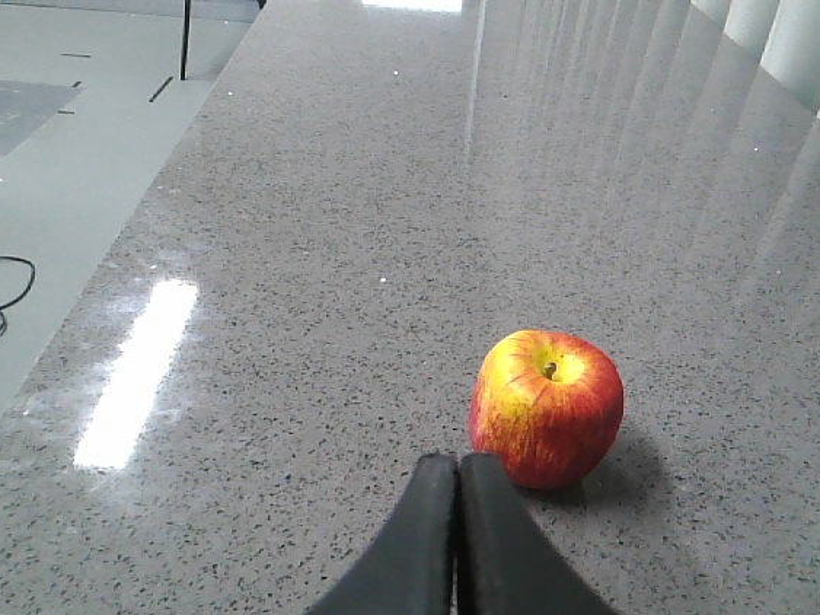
**Question:** How far does the apple lie from the point of view of this shot?
**Answer:** Roughly 311 millimeters.

**Question:** How wide do my fingers need to spread to hold the apple?
**Answer:** About 68 millimeters across.

